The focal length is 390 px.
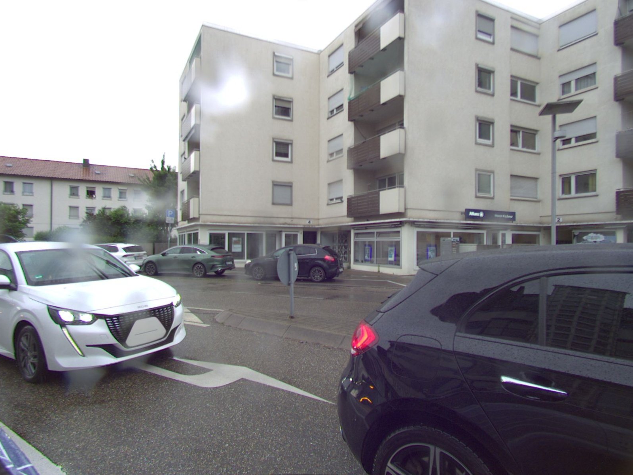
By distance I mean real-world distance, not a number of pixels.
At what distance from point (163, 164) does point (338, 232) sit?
71.2 ft

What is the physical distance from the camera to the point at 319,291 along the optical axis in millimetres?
13041

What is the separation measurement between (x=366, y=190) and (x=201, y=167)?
992cm

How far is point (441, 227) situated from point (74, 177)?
49091 millimetres

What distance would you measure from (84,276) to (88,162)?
58.3 m

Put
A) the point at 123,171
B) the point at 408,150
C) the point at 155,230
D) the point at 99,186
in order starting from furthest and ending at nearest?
the point at 123,171 → the point at 99,186 → the point at 155,230 → the point at 408,150

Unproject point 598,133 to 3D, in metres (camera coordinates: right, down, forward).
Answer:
(17.95, -6.39, 25.64)

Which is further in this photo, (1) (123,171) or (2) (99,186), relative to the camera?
(1) (123,171)

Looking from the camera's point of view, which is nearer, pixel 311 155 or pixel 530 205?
pixel 530 205

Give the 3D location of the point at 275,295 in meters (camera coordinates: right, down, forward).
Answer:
(-1.19, 1.64, 11.48)

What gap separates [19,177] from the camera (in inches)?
1839

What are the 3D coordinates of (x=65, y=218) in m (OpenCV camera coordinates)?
(-32.11, -2.31, 49.50)

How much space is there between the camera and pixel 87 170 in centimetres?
5354

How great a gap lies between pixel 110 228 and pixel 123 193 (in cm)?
1971

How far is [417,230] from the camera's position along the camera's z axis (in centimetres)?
1916

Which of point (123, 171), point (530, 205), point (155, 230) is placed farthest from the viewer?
point (123, 171)

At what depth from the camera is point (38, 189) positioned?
4807cm

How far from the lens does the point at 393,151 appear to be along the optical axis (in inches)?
761

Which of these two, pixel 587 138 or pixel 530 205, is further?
pixel 587 138

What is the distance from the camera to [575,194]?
72.2 ft

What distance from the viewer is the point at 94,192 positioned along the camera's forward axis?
56.2 meters

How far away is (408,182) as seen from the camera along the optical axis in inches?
748

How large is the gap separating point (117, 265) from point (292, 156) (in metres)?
21.5
